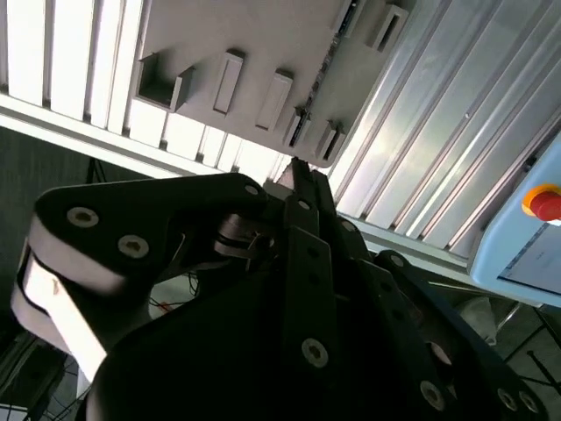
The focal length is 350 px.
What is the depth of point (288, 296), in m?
0.077
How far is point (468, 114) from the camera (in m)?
0.343
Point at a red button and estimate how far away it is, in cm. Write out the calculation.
Location: (546, 203)
Endpoints: (545, 192), (545, 221)
Span in pixels = 221 - 192 = 29 px
Real span ≈ 2.8 cm
Distance from the camera = focal length · real span / span in pixels = 350 · 2.8 / 29 = 33.8 cm
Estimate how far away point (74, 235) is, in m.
0.071
